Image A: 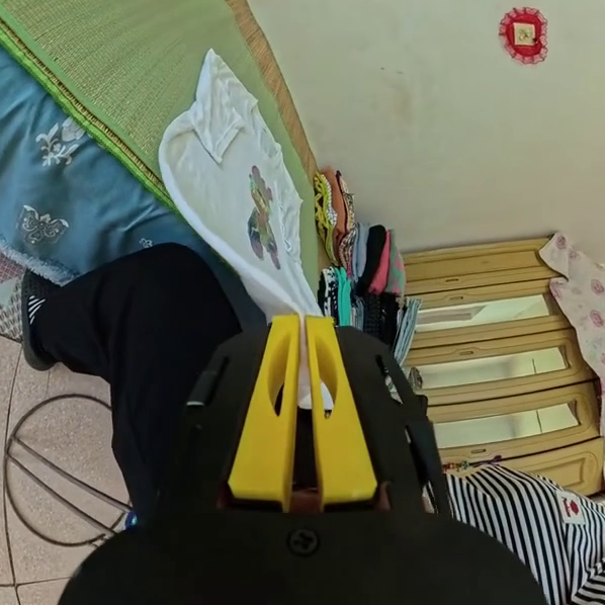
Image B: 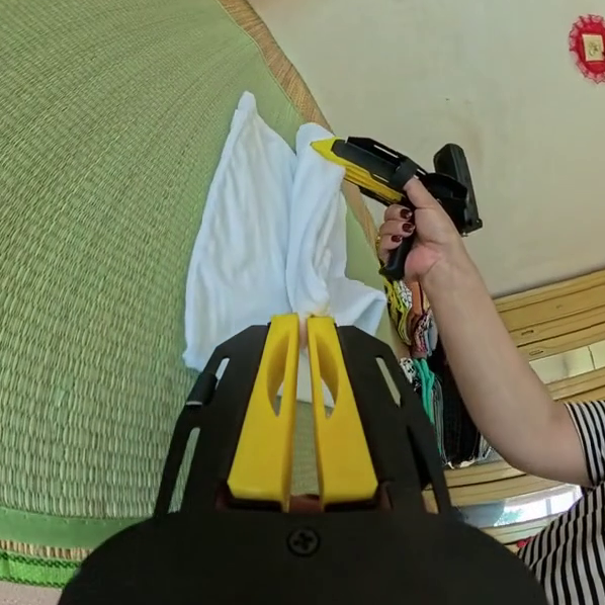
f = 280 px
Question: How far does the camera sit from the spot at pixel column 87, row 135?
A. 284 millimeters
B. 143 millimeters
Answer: B

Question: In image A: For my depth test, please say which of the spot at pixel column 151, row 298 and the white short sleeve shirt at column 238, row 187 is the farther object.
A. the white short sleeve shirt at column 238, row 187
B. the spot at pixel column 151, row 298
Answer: A

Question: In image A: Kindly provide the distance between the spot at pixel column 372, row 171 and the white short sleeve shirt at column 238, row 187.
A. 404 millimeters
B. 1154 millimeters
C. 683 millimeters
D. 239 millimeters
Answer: B

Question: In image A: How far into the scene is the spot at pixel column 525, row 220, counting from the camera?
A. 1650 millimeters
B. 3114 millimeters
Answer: A

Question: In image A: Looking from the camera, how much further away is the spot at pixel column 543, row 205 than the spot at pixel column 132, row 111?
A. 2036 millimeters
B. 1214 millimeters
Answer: B

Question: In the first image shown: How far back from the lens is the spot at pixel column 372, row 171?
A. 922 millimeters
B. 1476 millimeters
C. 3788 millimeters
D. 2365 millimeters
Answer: B

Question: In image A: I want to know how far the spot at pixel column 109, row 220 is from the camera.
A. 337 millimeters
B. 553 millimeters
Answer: A

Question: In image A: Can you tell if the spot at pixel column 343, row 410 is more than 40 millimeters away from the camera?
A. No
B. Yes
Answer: B

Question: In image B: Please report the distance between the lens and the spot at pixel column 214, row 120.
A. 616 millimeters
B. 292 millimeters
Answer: B

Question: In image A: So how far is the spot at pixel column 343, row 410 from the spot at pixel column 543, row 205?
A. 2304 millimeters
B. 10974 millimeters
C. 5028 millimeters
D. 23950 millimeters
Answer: A

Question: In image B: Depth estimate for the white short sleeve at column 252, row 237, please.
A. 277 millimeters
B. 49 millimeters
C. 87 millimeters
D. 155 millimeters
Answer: A

